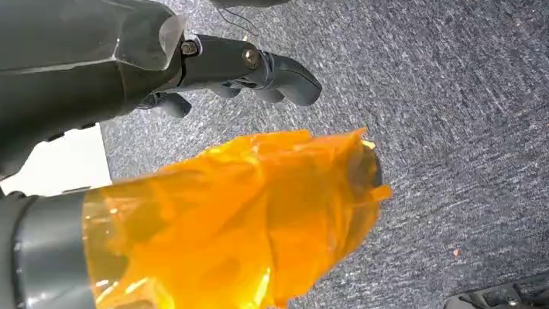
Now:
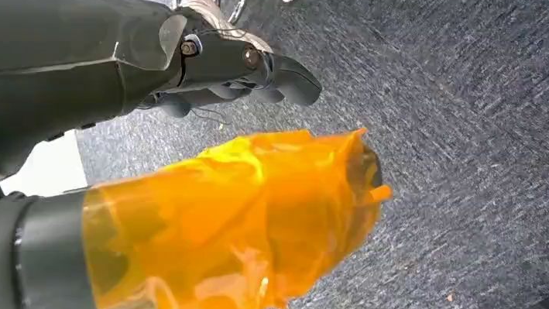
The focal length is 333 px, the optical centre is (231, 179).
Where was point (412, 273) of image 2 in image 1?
[422, 223]
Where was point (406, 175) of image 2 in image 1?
[444, 122]
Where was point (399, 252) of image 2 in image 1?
[414, 201]
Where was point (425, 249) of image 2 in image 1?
[443, 202]
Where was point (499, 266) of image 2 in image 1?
[519, 230]
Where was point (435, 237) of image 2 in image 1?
[458, 191]
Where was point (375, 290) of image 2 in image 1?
[380, 233]
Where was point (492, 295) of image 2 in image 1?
[502, 256]
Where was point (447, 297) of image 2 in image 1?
[453, 251]
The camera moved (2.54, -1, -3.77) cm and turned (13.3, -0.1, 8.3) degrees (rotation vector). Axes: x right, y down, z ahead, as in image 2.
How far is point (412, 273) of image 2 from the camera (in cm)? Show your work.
Match in image 1: (422, 223)
Lens distortion: small
Corrected for the turn = (422, 223) rotated by (-13.3, 0.1, -8.3) degrees = (443, 275)
Shift in x = 443 − 412 = 31 px
Pixels from centre = 443 − 231 = 212 px
Depth = (focal length × move right − pixels from centre × move ahead) ÷ shift = (333 × 2.54 − 212 × (-3.77)) ÷ 31 = (845.82 − (-799.24)) ÷ 31 = 1645.06 ÷ 31 = 53.1 cm
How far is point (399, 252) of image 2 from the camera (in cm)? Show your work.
Match in image 1: (414, 201)
Lens distortion: small
Corrected for the turn = (414, 201) rotated by (-13.3, 0.1, -8.3) degrees = (428, 253)
Shift in x = 428 − 399 = 29 px
Pixels from centre = 428 − 231 = 197 px
Depth = (focal length × move right − pixels from centre × move ahead) ÷ shift = (333 × 2.54 − 197 × (-3.77)) ÷ 29 = (845.82 − (-742.69)) ÷ 29 = 1588.51 ÷ 29 = 54.8 cm
